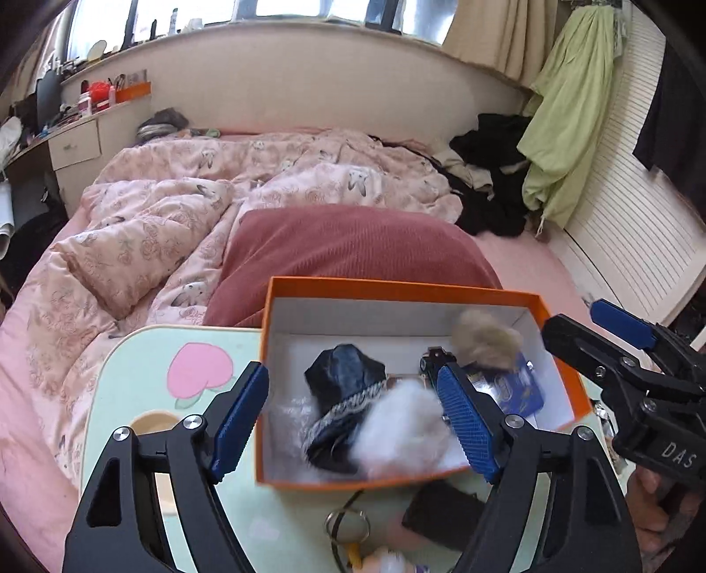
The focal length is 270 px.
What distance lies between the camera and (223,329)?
213 mm

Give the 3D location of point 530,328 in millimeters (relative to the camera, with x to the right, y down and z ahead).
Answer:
(174, 32, 222)

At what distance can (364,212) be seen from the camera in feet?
1.01

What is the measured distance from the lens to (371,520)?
13.2cm

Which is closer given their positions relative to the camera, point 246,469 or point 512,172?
point 246,469

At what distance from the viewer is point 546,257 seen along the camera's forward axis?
2.715 ft

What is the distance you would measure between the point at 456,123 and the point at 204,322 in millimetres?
1342

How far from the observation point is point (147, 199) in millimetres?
416

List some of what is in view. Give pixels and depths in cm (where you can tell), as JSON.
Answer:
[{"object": "black wallet", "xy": [446, 516], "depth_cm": 11.7}, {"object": "pale green lap table", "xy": [133, 375], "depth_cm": 16.2}, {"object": "red pillow", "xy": [353, 251], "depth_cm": 24.8}, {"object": "dark pouch", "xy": [349, 375], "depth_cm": 15.5}, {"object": "orange box", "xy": [397, 287], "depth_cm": 18.9}, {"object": "blurred white fluffy ball", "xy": [402, 432]}]

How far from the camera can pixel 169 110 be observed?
0.78 metres

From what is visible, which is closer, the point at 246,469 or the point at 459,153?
the point at 246,469

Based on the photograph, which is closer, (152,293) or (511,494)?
(511,494)

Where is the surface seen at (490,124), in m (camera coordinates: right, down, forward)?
(0.612, -0.758, 0.907)

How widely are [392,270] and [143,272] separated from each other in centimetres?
38.5

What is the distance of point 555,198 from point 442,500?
1046 mm

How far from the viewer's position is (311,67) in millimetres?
837

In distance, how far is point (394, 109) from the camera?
1010 mm

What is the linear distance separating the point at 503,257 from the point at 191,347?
0.81m
